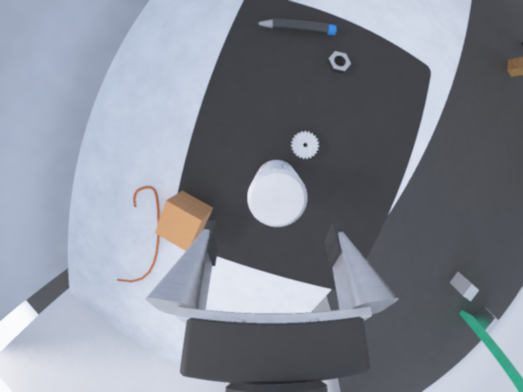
The straight-line distance between the gear at pixel column 309, row 144 and the can at pixel column 277, row 195 is five inches.
Seen from the camera, the nut at pixel column 340, row 57 lies at a depth of eleven inches.
The cube at pixel column 182, row 220 and the nut at pixel column 340, row 57 are fourteen inches apart.
